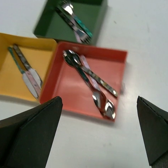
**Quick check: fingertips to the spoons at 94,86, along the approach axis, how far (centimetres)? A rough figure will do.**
17

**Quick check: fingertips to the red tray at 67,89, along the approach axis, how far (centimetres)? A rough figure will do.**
17

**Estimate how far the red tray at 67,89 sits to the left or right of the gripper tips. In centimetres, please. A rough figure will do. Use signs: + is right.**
-10

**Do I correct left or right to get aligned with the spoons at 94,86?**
left

